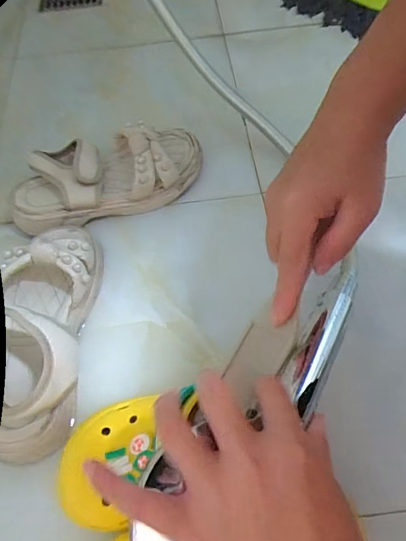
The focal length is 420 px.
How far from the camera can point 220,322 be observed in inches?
14.88

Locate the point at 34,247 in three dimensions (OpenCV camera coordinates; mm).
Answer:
(-144, -20, 355)

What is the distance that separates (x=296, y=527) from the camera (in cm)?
17.5

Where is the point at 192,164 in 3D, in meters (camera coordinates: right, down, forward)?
(-0.011, -0.114, 0.445)

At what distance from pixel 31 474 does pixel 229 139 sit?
0.402m

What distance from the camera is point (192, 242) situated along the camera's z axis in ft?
1.369

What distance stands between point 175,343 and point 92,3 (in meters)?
0.557

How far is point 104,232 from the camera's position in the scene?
1.390ft

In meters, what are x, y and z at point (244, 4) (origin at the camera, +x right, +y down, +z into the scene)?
(0.062, -0.400, 0.626)

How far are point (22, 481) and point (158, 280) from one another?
0.642ft

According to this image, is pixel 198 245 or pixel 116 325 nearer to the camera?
pixel 116 325

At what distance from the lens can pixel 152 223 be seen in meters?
0.428

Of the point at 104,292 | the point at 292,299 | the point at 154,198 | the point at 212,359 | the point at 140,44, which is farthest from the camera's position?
the point at 140,44

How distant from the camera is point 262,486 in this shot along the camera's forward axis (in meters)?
0.185

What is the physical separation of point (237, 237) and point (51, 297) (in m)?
0.187

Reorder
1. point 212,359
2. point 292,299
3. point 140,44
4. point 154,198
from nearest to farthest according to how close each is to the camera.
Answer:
point 292,299 → point 212,359 → point 154,198 → point 140,44

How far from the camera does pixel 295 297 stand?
0.907 feet

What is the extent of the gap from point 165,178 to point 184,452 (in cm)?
28.6

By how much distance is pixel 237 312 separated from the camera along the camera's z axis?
1.261 ft

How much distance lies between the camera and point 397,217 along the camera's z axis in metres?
0.416

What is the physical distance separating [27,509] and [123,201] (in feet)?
0.918

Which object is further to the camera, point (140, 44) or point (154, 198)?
point (140, 44)

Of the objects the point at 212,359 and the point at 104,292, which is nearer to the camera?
the point at 212,359
